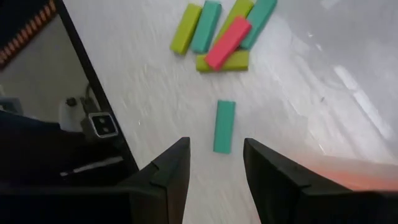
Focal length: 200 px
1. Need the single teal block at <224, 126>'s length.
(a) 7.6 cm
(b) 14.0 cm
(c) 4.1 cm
(a)
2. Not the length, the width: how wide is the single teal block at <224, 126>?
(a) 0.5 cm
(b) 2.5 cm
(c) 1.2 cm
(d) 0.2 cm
(b)
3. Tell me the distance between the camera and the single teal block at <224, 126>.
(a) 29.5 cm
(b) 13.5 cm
(a)
